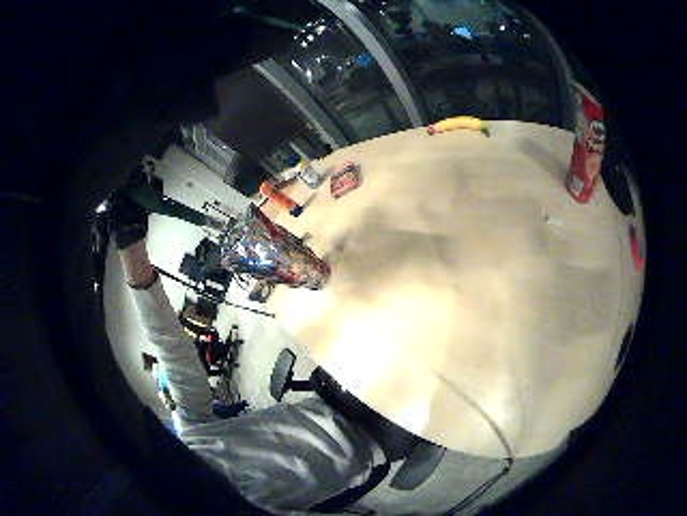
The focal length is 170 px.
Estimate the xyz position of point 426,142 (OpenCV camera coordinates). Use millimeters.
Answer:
(237, -275, 425)

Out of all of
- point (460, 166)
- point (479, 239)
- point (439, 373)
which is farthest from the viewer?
point (460, 166)

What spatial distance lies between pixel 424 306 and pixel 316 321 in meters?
0.229

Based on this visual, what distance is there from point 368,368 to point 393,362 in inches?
1.86

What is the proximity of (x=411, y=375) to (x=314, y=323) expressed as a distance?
226 mm

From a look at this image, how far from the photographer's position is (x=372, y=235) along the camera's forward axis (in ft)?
1.222

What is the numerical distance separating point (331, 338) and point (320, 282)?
121 mm

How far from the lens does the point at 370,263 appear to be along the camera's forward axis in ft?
1.106

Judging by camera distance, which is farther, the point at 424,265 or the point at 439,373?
the point at 424,265

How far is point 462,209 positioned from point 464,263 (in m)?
0.107

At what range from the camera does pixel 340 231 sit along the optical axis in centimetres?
44.8

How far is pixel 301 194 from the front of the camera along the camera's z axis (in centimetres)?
76.3

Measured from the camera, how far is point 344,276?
1.177 ft

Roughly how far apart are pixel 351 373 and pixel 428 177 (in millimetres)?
439

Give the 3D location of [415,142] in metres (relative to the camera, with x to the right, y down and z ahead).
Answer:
(0.215, -0.289, 0.454)

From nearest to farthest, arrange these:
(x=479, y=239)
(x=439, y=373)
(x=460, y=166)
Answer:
(x=439, y=373) → (x=479, y=239) → (x=460, y=166)

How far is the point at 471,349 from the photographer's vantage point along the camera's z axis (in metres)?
0.157

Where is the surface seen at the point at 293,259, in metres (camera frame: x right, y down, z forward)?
(-0.095, 0.043, 0.285)

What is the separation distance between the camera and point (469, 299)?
0.640 ft

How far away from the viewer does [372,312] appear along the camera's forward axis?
0.277m

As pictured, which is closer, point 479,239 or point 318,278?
point 479,239

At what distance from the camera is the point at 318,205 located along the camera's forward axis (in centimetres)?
59.8
